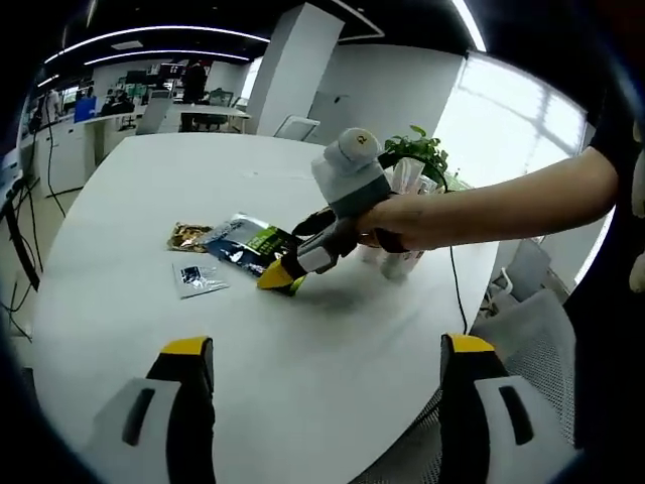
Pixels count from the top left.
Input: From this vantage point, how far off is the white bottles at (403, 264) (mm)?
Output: roughly 338 mm
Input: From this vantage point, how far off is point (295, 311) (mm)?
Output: roughly 240 mm
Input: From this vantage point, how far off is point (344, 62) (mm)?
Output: roughly 2780 mm
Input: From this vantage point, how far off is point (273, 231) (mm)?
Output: roughly 345 mm
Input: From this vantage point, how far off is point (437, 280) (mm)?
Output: roughly 397 mm
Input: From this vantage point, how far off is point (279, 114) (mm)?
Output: roughly 2503 mm
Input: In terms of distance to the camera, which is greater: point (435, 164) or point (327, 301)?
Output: point (435, 164)
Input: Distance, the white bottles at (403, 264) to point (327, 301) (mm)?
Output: roughly 151 mm
